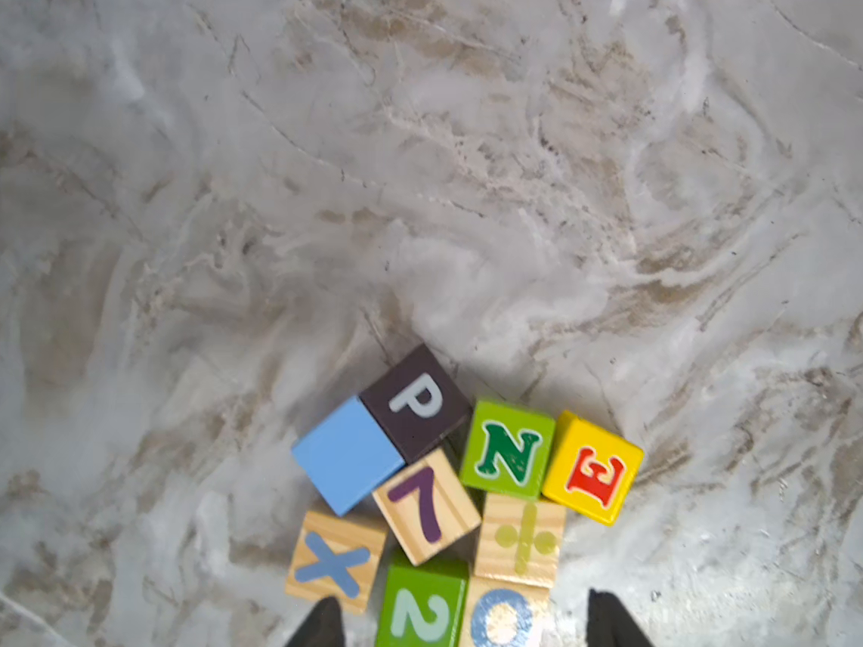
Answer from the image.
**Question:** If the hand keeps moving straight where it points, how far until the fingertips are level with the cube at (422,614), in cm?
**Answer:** Approx. 5.8 cm

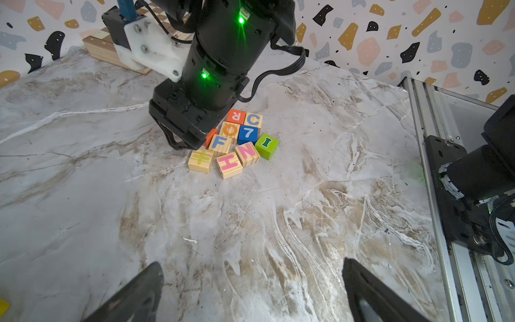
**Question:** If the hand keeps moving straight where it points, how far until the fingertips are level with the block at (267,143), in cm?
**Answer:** Approx. 20.4 cm

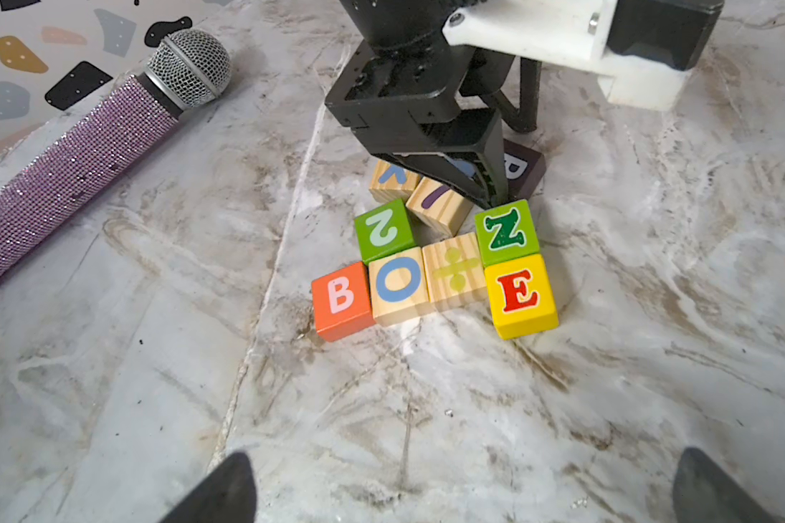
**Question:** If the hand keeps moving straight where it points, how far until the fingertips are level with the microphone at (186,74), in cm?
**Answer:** Approx. 28.0 cm

